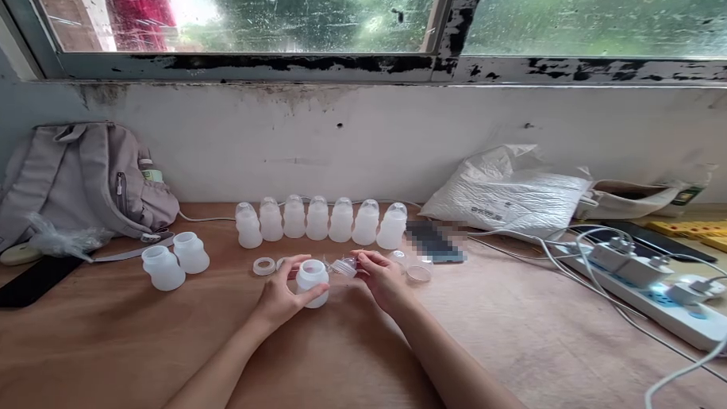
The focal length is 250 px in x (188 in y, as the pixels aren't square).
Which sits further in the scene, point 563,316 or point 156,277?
point 563,316

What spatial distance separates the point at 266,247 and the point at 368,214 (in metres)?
0.246

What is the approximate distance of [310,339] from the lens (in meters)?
0.377

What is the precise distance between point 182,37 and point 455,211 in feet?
22.306

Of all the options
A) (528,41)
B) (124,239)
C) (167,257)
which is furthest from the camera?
(528,41)

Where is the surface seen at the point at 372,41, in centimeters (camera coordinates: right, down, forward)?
(2.1, -47.5, 53.9)

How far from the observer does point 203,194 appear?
2.106ft

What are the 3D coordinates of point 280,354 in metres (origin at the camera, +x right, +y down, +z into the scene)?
(-0.116, 0.270, 0.349)

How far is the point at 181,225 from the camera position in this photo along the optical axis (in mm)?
546

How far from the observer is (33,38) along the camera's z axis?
0.346 meters

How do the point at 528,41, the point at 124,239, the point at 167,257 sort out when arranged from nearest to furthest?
the point at 167,257 → the point at 124,239 → the point at 528,41

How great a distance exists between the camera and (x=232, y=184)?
641 mm

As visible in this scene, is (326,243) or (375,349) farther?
(326,243)

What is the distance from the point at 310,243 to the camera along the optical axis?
1.884 feet

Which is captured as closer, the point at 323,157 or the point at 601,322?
the point at 601,322

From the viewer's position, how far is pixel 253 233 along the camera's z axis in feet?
1.643

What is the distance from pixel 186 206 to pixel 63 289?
1.194 feet

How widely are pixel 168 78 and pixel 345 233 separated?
636 millimetres

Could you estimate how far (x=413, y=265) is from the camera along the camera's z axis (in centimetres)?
54.3

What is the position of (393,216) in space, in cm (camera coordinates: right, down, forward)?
(5.5, 3.1, 54.5)

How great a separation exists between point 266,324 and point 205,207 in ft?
1.752

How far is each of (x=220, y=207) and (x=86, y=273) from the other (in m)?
0.350

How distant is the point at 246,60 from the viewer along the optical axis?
48.3 centimetres
